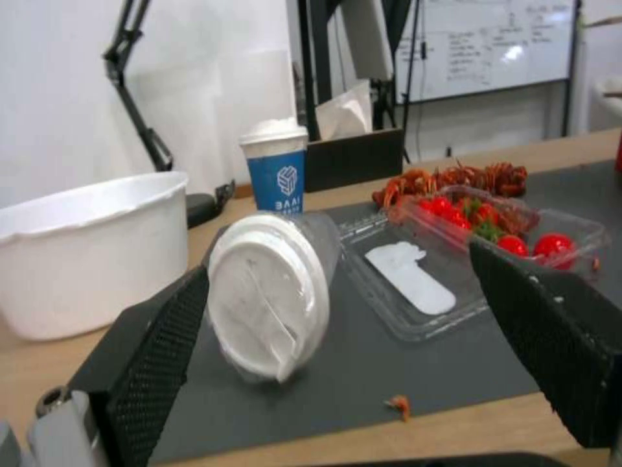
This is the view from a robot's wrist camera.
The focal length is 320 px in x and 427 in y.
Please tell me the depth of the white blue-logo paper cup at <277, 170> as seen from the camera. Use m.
The camera is 0.389m from the white blue-logo paper cup at <277, 170>.
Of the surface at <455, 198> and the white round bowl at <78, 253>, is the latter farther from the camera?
no
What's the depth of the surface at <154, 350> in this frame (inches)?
I'd estimate 3.3in.
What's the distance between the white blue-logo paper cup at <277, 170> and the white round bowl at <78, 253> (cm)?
About 21.5cm apart.
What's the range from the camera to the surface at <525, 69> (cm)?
Depth: 246.1cm.
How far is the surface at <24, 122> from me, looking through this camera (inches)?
That's 27.8in.
